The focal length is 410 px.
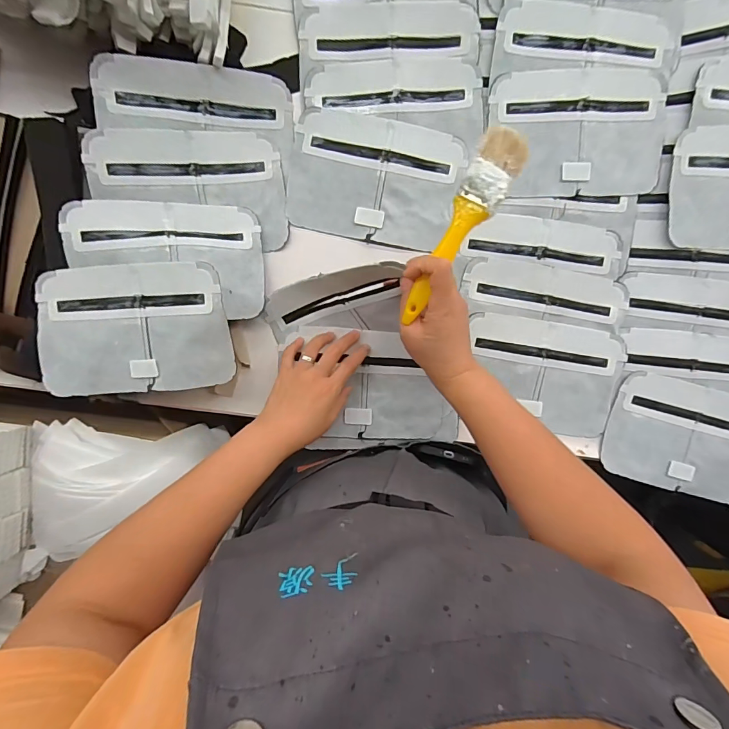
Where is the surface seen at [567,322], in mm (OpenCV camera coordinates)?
(238, -49, 481)

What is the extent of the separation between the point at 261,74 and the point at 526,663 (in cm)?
53.8

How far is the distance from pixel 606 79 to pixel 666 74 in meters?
0.069

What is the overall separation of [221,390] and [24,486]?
0.282 meters

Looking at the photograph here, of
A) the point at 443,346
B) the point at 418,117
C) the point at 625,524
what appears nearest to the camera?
the point at 625,524

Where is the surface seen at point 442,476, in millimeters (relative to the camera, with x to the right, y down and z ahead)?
(82, 117, 430)

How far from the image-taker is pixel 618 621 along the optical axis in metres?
0.195

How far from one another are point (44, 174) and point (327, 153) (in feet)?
0.938

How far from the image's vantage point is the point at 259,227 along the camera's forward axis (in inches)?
18.30

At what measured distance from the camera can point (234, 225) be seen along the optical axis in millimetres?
459

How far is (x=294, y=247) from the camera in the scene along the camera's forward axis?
0.473 meters

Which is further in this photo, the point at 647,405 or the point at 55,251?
the point at 647,405

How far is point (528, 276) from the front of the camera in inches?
18.77

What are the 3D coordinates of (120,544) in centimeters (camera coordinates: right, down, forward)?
(-18.2, 13.4, 30.5)

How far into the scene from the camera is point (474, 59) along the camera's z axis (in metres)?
0.444

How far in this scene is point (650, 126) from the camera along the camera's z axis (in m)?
0.452

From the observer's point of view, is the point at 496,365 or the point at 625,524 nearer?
the point at 625,524

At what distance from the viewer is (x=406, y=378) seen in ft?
1.592

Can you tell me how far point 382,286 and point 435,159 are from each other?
0.166m

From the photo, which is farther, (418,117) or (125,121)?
(418,117)

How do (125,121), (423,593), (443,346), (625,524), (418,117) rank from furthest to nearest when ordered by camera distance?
(418,117) → (125,121) → (443,346) → (625,524) → (423,593)

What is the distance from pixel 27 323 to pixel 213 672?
1.368 feet

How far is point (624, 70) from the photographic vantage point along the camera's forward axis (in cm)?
44.4
